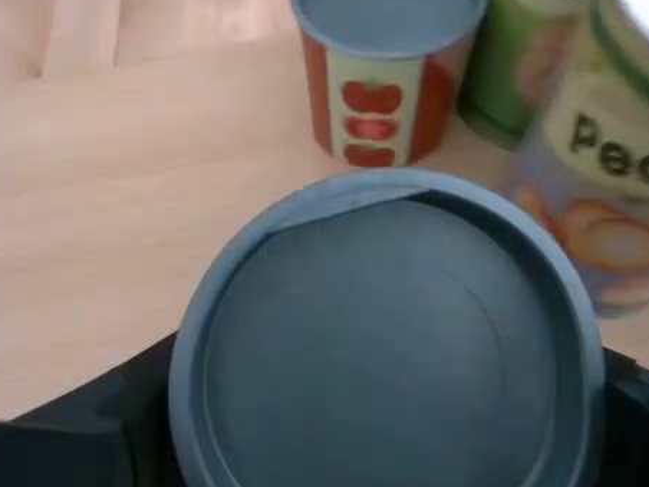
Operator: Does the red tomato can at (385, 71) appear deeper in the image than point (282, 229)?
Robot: Yes.
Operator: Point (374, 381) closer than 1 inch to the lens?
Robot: No.
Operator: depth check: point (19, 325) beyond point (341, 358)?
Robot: Yes.
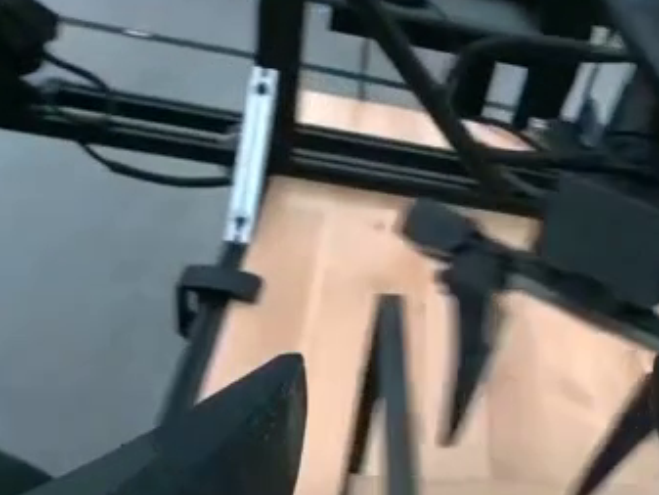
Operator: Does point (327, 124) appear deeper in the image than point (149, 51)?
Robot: No.
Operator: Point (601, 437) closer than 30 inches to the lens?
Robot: Yes.
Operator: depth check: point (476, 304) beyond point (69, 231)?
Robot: No.
